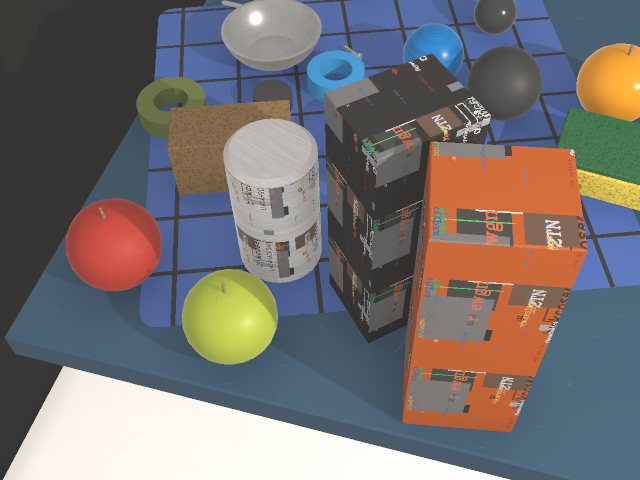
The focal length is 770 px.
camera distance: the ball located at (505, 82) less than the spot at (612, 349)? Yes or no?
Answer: no
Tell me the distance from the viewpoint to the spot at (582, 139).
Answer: 651 mm
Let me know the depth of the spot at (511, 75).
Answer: 665 mm
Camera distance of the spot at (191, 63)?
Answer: 778 mm
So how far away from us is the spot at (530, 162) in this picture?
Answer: 400 mm
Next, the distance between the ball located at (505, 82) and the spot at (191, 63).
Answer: 313 mm
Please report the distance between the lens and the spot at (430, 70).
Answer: 462 mm
